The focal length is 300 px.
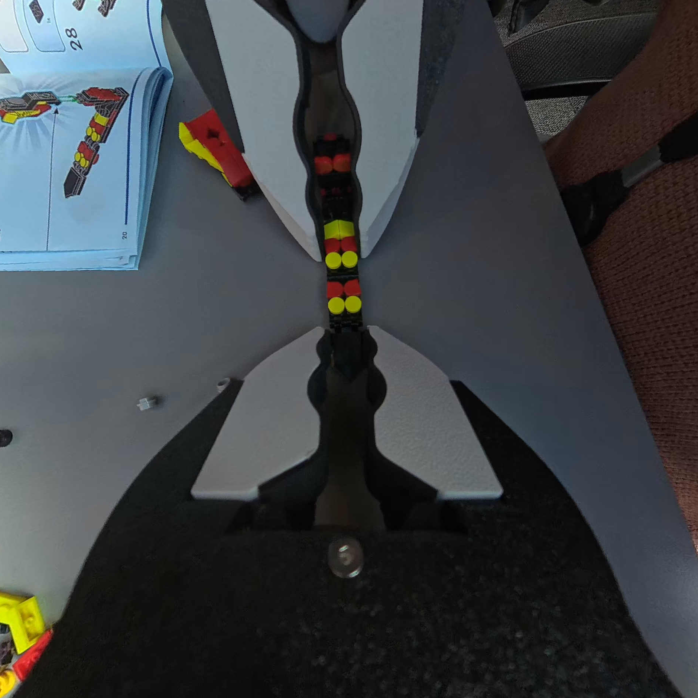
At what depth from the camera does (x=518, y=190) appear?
0.168m

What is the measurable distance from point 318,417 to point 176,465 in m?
0.034

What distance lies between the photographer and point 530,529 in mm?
57

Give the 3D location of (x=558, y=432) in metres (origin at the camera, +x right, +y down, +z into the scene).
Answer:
(0.096, 0.038, 0.137)

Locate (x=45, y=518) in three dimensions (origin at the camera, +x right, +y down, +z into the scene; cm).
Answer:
(-13.3, 7.5, 13.1)

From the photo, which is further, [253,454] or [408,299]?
[408,299]

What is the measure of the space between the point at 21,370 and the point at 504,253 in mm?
251

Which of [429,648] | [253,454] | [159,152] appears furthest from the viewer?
[159,152]

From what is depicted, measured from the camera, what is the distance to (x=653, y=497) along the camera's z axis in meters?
0.130

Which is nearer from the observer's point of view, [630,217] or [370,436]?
[370,436]

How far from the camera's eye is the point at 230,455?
0.070 meters

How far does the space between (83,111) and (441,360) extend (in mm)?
232

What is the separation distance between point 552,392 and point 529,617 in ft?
0.401

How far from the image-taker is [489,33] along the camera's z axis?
19.6 cm

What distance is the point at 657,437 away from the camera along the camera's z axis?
150 millimetres

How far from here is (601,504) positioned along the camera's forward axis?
129 mm

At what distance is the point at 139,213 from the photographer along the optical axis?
15.8cm

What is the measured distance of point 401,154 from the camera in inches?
4.70

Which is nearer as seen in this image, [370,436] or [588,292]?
[370,436]

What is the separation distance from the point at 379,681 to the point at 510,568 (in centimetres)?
2.5

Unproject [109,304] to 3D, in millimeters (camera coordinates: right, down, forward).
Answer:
(-124, -23, 155)

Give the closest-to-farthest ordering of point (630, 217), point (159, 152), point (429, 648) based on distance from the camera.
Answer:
1. point (429, 648)
2. point (630, 217)
3. point (159, 152)

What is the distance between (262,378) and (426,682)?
0.075 metres
